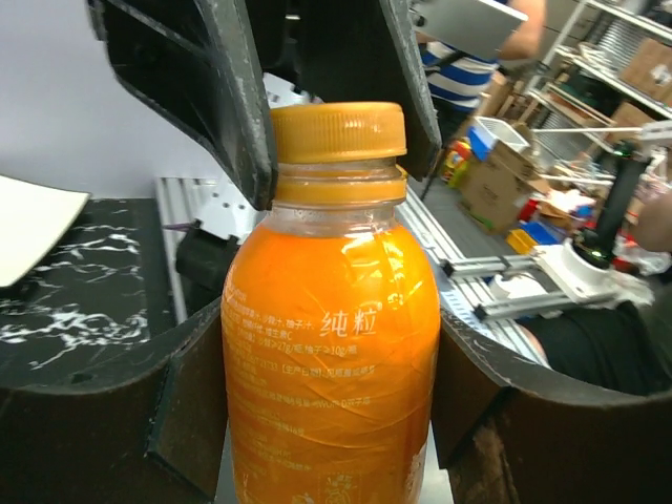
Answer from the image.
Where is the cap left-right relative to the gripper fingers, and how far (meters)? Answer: 0.007 right
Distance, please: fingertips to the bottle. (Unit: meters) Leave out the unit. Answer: 0.056
